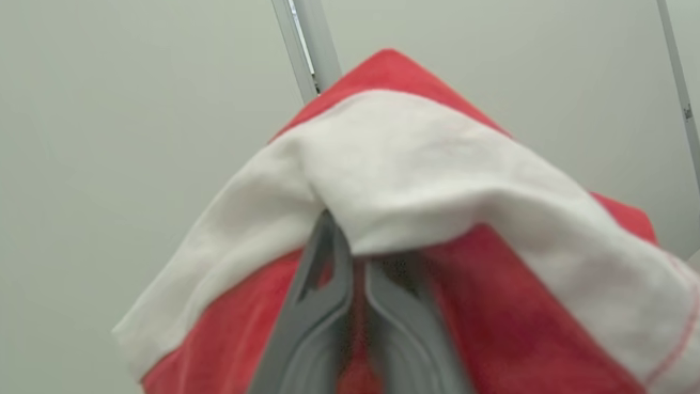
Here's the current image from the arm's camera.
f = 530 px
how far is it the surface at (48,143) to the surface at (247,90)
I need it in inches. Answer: 9.5 in
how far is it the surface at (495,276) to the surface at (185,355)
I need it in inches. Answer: 3.1 in
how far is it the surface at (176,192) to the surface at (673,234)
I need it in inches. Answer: 48.6 in
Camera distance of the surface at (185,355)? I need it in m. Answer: 0.121 m
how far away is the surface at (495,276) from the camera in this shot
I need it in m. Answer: 0.076 m
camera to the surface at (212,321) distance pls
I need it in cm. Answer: 11.6 cm
